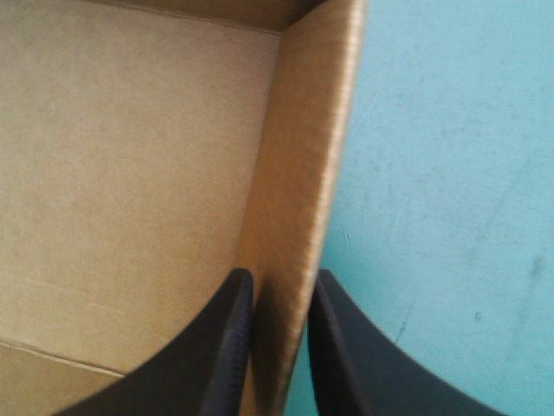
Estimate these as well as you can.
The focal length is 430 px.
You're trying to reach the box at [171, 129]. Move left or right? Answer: left
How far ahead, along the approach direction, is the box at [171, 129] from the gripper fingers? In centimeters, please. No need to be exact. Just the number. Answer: 10
